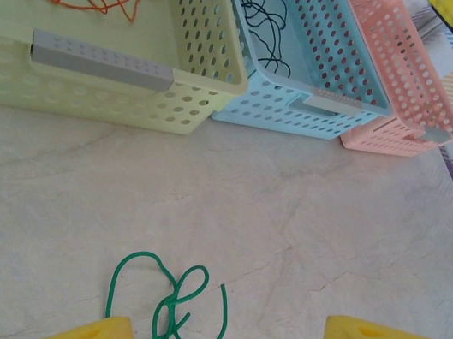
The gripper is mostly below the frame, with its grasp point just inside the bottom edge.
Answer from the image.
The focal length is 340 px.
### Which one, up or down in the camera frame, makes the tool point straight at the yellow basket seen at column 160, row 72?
up

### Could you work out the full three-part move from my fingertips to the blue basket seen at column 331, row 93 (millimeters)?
100 mm right, 29 mm up and 263 mm forward

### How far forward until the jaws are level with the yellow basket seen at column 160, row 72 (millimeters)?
158 mm

